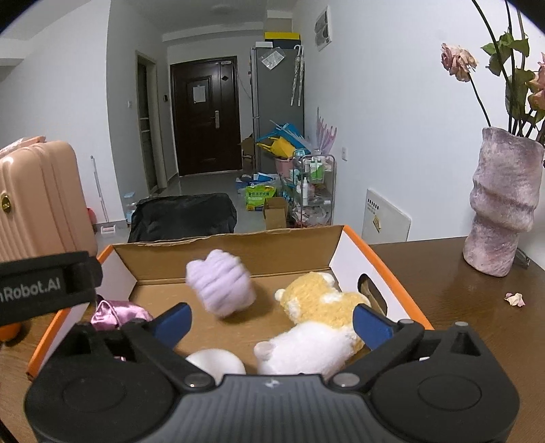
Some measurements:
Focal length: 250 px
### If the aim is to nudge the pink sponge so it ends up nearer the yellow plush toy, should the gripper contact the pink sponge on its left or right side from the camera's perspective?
left

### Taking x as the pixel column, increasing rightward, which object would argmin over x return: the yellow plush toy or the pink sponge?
the pink sponge

